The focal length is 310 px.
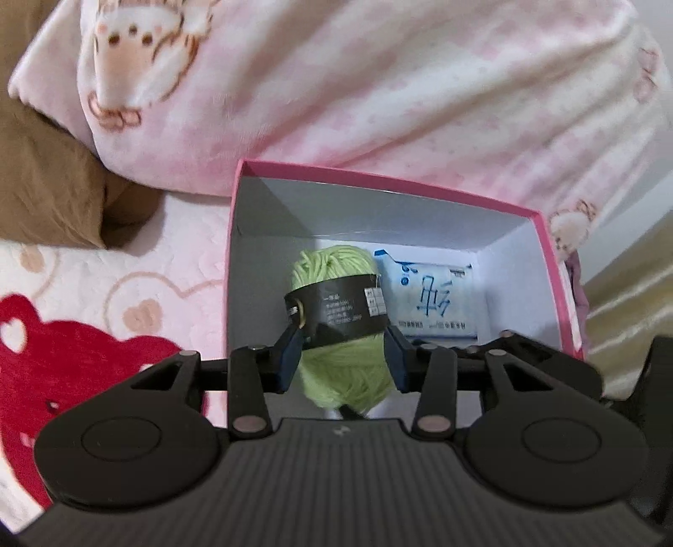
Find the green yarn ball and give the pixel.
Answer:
(343, 337)

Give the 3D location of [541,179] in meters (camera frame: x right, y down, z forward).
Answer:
(0.204, -0.085, 0.267)

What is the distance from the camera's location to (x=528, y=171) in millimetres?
263

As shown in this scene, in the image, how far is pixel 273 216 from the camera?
0.25 meters

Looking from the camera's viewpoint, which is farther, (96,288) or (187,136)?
(96,288)

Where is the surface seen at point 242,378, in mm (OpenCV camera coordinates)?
(-27, 32, 81)

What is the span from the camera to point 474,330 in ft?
1.03

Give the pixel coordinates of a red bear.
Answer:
[76,358]

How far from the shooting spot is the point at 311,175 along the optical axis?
204 millimetres

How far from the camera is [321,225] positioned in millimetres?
274

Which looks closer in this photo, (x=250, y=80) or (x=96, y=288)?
(x=250, y=80)

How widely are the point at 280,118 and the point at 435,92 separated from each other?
11.5cm

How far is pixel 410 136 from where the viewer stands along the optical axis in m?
0.23

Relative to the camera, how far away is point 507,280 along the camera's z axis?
31.5 cm

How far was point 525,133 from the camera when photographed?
23.4 centimetres

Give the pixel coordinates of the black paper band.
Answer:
(337, 314)

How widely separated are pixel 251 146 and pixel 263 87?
4.6cm

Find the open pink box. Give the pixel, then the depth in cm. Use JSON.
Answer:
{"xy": [379, 181], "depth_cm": 21.6}

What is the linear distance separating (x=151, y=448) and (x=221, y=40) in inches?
7.73

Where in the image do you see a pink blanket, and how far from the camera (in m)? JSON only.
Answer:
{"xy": [379, 84], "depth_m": 0.197}

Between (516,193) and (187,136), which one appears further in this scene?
(516,193)

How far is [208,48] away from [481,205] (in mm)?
244
